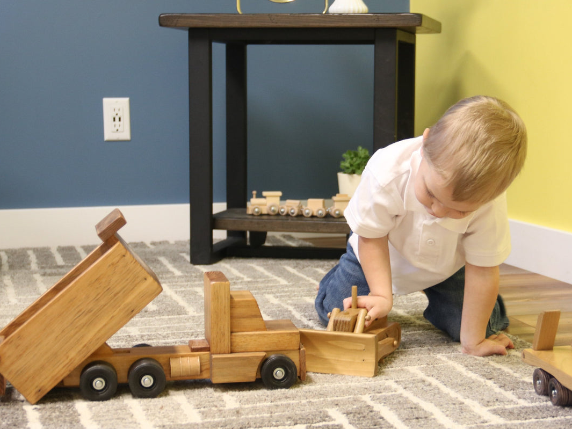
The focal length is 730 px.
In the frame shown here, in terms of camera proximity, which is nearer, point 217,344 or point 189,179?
point 217,344

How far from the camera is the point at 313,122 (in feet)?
6.93

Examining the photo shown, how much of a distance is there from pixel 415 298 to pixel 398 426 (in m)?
0.61

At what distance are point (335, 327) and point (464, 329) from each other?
0.65 ft

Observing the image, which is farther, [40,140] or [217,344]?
[40,140]

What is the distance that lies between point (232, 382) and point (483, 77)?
3.93 feet

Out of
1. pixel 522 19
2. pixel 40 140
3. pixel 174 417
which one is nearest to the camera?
pixel 174 417

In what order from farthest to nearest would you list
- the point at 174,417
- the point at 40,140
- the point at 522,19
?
the point at 40,140
the point at 522,19
the point at 174,417

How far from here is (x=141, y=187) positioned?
6.66 feet

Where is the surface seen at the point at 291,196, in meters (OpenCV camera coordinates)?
(0.02, -0.05, 2.12)

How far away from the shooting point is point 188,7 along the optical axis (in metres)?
2.01

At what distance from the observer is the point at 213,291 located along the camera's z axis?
82cm

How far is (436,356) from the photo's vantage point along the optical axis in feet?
3.25

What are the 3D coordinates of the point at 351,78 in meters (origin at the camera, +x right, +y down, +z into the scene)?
(0.19, -0.40, 2.12)

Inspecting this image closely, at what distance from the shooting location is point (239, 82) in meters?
1.89

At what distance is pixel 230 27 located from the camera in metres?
1.60

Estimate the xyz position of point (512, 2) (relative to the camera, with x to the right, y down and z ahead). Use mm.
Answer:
(518, -486, 1657)

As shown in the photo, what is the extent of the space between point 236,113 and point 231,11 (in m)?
0.33

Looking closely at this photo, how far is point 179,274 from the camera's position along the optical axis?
1.55 meters

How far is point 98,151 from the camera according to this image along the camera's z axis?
1.99 metres

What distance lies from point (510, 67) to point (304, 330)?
102 cm

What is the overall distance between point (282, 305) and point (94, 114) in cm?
97

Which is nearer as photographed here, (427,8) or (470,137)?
(470,137)
